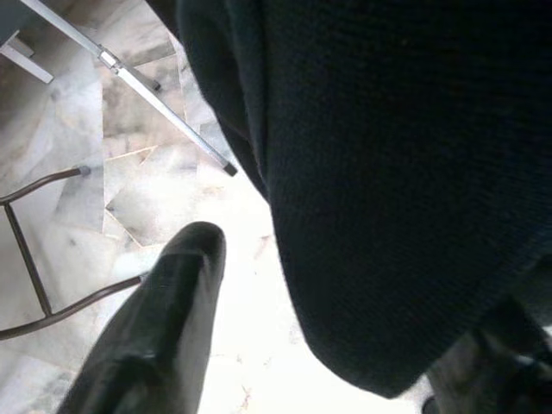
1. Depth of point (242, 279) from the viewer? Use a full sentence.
The range from the camera to point (242, 279) is 32.5 inches.
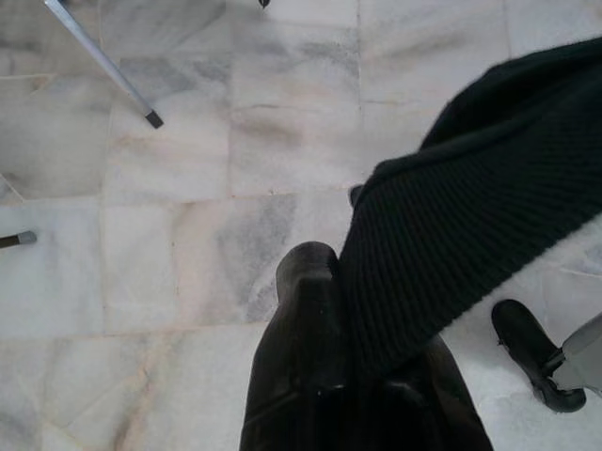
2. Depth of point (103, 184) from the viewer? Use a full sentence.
The range from the camera to point (103, 184) is 32.1 inches.
